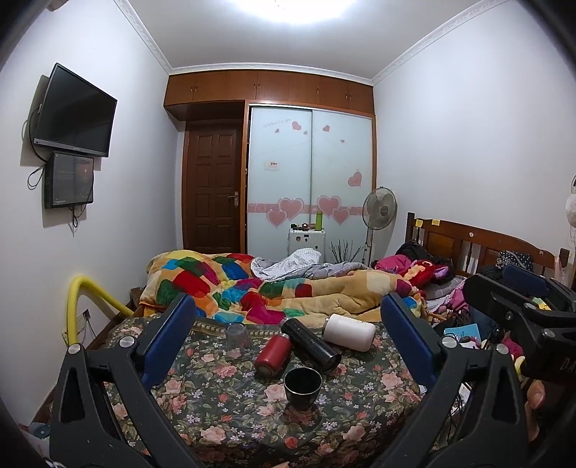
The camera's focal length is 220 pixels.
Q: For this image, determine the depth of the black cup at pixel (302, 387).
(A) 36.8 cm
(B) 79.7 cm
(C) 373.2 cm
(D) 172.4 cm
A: A
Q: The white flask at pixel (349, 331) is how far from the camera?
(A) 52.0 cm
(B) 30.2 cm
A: A
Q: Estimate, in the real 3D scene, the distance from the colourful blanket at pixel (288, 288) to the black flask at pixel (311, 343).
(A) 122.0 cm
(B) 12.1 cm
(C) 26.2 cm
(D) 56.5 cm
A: D
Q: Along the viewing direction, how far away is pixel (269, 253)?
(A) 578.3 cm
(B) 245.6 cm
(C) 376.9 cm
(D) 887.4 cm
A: B
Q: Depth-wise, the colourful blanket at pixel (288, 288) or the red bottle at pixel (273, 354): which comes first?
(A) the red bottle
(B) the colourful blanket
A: A
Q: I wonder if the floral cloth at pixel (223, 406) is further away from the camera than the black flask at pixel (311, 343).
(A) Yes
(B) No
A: B
